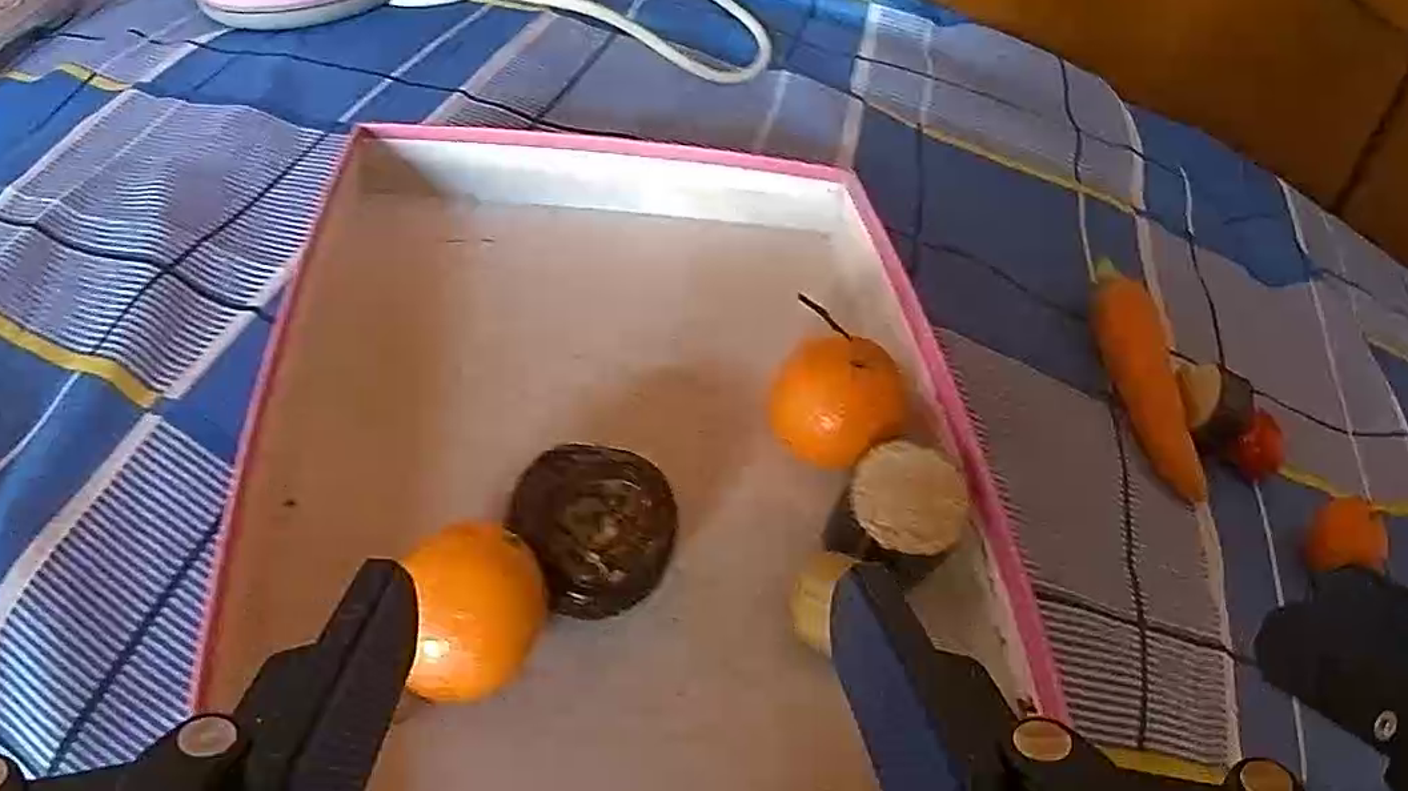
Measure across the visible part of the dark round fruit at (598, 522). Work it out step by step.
Real span ≈ 4.3 cm
Edges: (557, 447), (640, 600)
Span in pixels = √((640 - 557)² + (600 - 447)²) = 174 px
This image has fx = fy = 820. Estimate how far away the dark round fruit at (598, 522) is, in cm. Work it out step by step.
Depth = focal length × real span / span in pixels = 820 × 4.3 / 174 = 20.3 cm
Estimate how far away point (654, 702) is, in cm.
18.1
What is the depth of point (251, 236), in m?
0.277
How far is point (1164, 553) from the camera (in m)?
0.234
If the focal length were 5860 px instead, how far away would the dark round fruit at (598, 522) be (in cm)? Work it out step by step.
Depth = focal length × real span / span in pixels = 5860 × 4.3 / 174 = 144.8 cm
